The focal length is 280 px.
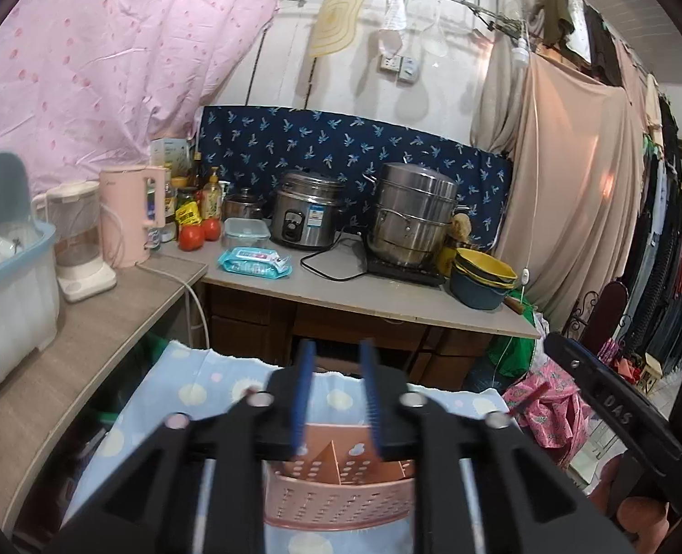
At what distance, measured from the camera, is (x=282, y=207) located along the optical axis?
92.6 centimetres

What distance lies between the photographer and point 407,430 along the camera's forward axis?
0.231 ft

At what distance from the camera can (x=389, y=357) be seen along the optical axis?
3.480ft

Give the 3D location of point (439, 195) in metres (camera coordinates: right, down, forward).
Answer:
(0.311, -0.255, 0.821)

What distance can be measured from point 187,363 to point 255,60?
133.1cm

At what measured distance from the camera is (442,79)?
3.438 feet

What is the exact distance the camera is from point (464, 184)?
113.1 centimetres

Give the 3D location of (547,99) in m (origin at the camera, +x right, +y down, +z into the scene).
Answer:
(0.952, -0.804, 0.819)

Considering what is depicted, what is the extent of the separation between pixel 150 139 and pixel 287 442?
1.179 m

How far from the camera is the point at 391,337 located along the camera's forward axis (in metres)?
0.881

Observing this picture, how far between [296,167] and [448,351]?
962 mm

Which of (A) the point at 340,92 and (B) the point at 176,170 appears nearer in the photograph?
(B) the point at 176,170

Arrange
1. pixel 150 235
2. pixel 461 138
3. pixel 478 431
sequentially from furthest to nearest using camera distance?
pixel 461 138, pixel 150 235, pixel 478 431

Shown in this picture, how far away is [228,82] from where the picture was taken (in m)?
1.035

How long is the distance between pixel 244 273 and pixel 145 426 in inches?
19.69

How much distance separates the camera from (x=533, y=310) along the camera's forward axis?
0.997 meters

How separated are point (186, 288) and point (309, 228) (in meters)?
0.489

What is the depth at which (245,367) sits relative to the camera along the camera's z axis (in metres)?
0.450

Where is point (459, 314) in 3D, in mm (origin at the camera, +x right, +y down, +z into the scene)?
(360, 114, 796)

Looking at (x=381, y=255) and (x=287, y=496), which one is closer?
(x=287, y=496)

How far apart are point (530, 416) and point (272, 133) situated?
1520 millimetres

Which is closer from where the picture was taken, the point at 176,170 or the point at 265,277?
the point at 265,277

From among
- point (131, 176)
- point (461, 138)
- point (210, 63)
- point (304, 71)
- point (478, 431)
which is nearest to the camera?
point (478, 431)
